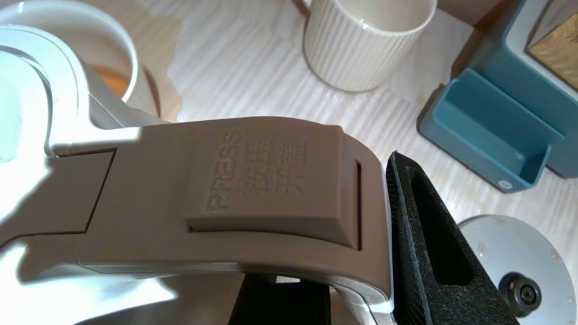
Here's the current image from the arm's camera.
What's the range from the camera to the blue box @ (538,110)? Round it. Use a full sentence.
Looking through the camera, the blue box @ (538,110) is about 33 centimeters away.
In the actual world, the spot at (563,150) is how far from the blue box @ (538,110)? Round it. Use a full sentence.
The actual distance between the spot at (563,150) and the blue box @ (538,110) is close to 5 centimeters.
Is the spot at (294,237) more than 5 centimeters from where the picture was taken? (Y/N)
Y.
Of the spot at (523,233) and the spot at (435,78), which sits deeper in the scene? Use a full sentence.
Of the spot at (523,233) and the spot at (435,78), the more distant from the viewpoint is the spot at (435,78).
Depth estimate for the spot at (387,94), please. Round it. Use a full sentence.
The camera's distance to the spot at (387,94) comes out to 36 centimeters.
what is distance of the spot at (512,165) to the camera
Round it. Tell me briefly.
The camera depth at the spot at (512,165) is 36 centimeters.
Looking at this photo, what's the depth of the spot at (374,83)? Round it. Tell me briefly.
The spot at (374,83) sits 33 centimeters from the camera.
